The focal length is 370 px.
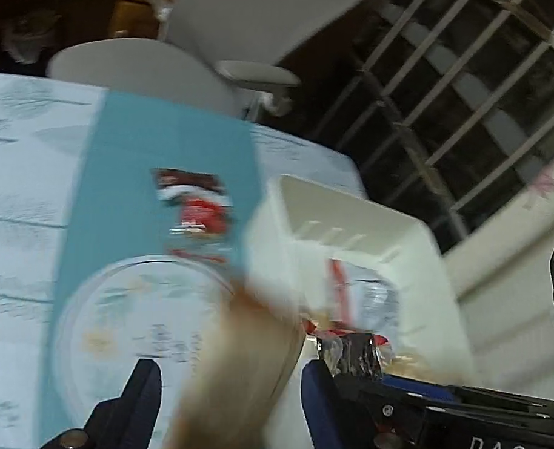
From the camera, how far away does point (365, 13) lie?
35.06 inches

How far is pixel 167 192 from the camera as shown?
38.9 cm

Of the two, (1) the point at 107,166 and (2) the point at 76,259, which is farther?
(1) the point at 107,166

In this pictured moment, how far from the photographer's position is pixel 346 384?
0.153 m

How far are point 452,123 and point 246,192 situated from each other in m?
0.480

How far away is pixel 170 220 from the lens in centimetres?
38.6

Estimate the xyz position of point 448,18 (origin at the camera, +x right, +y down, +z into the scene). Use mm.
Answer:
(396, -472, 684)

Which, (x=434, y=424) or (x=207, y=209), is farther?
(x=207, y=209)

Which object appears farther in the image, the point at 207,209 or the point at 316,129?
the point at 316,129

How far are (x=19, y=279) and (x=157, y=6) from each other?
1.006 m

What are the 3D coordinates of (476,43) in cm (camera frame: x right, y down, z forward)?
(41.7, -38.2, 62.4)

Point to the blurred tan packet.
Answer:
(230, 411)

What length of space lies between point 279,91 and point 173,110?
14.13 inches

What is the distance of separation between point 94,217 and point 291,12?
729 mm

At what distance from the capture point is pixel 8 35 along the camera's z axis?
1.080 meters

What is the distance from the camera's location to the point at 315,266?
44.7cm

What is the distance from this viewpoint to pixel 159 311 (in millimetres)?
317

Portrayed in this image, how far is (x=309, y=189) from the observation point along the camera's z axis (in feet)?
1.300
